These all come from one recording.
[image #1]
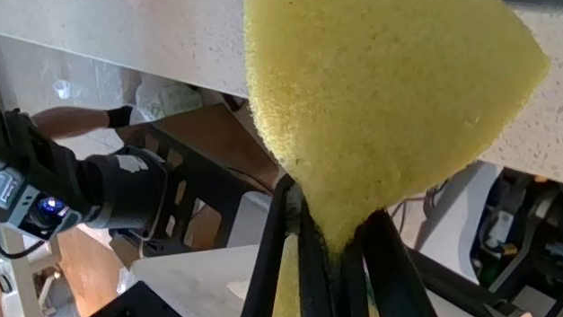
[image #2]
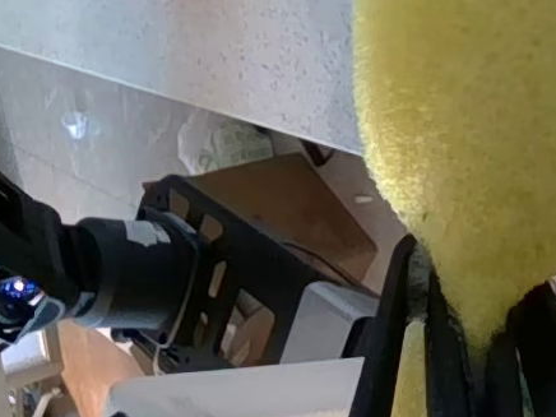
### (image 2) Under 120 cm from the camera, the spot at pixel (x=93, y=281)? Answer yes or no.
Yes

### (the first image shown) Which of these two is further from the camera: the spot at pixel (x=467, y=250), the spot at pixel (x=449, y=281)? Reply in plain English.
Of the two, the spot at pixel (x=467, y=250) and the spot at pixel (x=449, y=281), the farther is the spot at pixel (x=467, y=250).

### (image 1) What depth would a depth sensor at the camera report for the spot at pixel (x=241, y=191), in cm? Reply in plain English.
The camera sees the spot at pixel (x=241, y=191) at a depth of 61.5 cm.

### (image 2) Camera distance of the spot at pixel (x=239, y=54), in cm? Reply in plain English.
From where the picture was taken, the spot at pixel (x=239, y=54) is about 57.2 cm away.

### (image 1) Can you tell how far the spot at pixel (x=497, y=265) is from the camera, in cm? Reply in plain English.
The range from the camera to the spot at pixel (x=497, y=265) is 112.2 cm.

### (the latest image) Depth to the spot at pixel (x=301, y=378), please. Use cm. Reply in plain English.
The spot at pixel (x=301, y=378) sits 40.3 cm from the camera.

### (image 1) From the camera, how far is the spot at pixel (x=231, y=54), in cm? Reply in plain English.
The camera is separated from the spot at pixel (x=231, y=54) by 55.1 cm.

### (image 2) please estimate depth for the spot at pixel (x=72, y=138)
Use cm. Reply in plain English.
By my estimate, the spot at pixel (x=72, y=138) is 309.2 cm from the camera.

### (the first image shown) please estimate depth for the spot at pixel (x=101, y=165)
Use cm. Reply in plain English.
From the lens, the spot at pixel (x=101, y=165) is about 64.1 cm away.

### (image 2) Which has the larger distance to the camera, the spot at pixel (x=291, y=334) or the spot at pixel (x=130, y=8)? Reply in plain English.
Looking at the spot at pixel (x=291, y=334) and the spot at pixel (x=130, y=8), the one further back is the spot at pixel (x=130, y=8).

